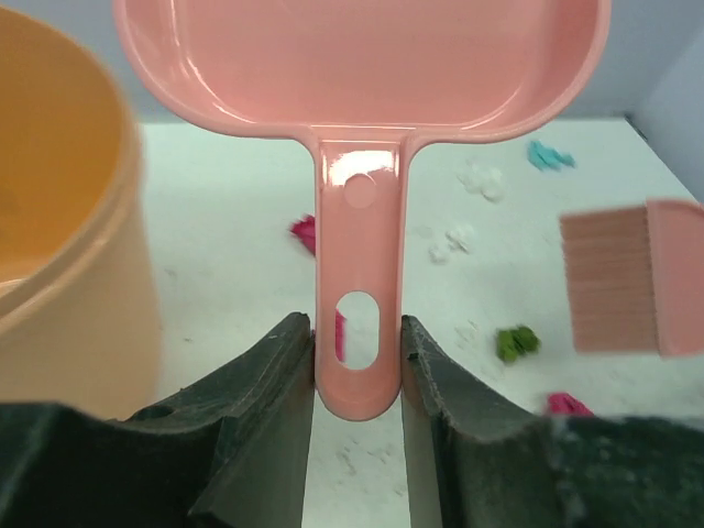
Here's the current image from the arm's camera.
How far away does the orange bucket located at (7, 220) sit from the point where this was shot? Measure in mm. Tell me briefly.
I'd say 387mm.

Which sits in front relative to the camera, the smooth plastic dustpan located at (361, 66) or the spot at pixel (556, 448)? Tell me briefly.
The spot at pixel (556, 448).

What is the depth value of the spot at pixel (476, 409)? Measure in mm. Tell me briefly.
The depth is 77mm.

